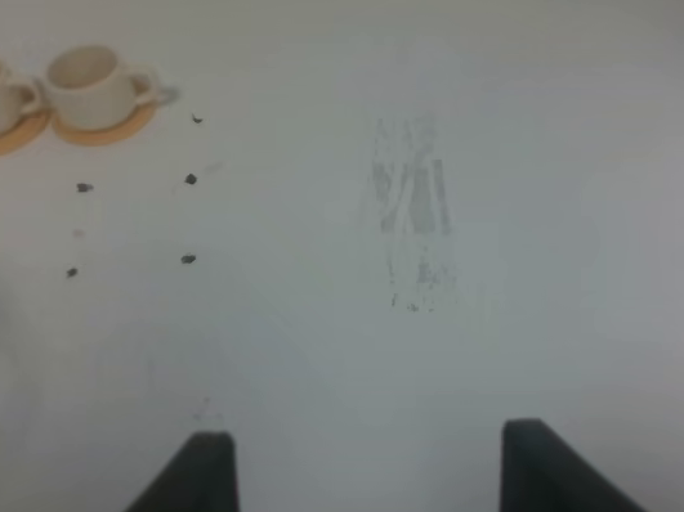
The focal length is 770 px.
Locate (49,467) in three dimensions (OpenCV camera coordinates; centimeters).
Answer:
(-14.5, 10.5, 38.6)

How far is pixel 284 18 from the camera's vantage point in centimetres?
64.0

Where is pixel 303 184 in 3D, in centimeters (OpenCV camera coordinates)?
(-2.5, -4.7, 50.7)

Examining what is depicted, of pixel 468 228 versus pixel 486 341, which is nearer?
pixel 486 341

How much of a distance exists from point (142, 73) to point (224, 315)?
0.704ft

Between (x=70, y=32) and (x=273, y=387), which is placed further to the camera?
(x=70, y=32)

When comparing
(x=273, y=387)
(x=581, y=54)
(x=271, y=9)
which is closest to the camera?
(x=273, y=387)

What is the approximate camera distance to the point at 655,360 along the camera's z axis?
1.316 ft

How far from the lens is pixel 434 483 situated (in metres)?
0.36

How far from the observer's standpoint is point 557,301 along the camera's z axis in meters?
0.43

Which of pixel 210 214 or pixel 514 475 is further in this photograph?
pixel 210 214

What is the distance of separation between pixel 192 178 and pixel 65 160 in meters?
0.10

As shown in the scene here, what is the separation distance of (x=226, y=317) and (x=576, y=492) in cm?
36.0

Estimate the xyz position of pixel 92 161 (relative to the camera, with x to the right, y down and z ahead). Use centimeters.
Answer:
(-17.4, -6.6, 54.0)

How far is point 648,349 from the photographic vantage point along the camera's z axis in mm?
406

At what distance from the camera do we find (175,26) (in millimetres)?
644

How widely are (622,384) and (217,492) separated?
0.33 metres

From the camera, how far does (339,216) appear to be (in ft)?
1.59

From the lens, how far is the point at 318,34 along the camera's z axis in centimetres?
62.2

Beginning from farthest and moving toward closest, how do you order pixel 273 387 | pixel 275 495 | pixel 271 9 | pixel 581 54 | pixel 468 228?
pixel 271 9 → pixel 581 54 → pixel 468 228 → pixel 273 387 → pixel 275 495

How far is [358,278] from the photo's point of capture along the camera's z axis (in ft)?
1.48

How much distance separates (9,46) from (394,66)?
32.0 centimetres

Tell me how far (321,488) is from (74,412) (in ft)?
0.46
